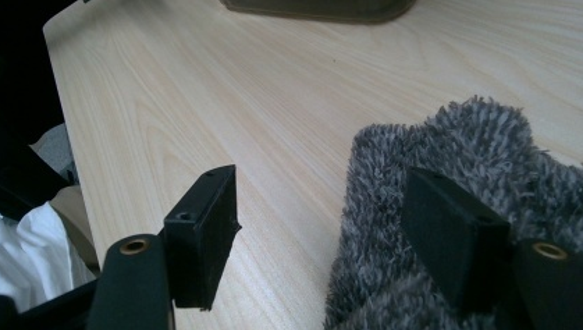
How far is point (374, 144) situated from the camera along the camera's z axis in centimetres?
12.7

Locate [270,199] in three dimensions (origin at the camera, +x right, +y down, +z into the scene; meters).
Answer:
(-0.012, 0.020, 0.173)

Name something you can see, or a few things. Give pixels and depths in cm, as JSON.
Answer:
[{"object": "grey fluffy cloth", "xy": [443, 165], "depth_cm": 10.1}]

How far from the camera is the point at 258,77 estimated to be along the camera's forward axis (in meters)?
0.235

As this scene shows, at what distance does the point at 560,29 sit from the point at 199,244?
0.737ft

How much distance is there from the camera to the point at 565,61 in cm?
16.1

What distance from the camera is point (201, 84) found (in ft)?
0.831

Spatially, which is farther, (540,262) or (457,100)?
(457,100)

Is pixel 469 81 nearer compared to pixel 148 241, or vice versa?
pixel 148 241

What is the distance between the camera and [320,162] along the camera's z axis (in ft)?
0.577

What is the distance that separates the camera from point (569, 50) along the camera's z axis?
0.164 m

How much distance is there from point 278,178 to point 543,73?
0.155 m

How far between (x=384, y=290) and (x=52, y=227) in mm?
367

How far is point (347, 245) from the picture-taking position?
0.119m

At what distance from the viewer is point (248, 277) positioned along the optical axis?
15.3cm

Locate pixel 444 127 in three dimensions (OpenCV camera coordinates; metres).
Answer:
(0.057, -0.014, 0.112)

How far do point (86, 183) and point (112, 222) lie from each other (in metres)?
0.054

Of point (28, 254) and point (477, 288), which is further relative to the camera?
point (28, 254)
